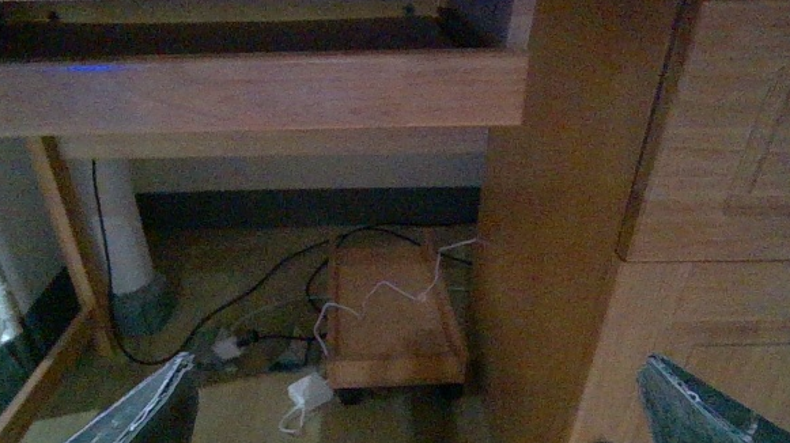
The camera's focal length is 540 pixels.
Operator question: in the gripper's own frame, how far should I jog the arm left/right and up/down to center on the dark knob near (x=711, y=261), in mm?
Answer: Right by 268 mm, down by 154 mm.
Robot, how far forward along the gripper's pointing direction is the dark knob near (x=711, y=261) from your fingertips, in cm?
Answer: 29.9 cm.
